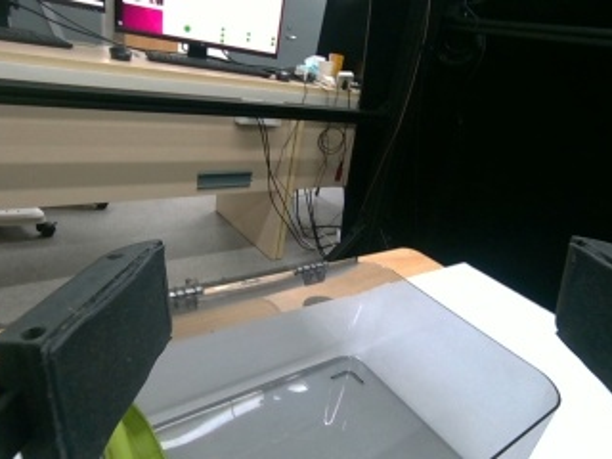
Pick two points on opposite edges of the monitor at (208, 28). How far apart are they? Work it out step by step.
Actual size ~ 60.7 cm
Edges: (115, 28), (280, 28)
Size in pixels = 280 - 115 = 165 px
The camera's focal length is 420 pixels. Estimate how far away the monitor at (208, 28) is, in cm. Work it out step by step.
Distance = focal length * actual size / size in pixels = 420 * 60.7 / 165 = 154.5 cm
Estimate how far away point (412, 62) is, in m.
1.319
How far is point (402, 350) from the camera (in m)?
0.336
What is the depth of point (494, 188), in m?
1.389
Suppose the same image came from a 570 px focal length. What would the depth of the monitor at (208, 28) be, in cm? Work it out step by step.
Distance = focal length * actual size / size in pixels = 570 * 60.7 / 165 = 209.7 cm
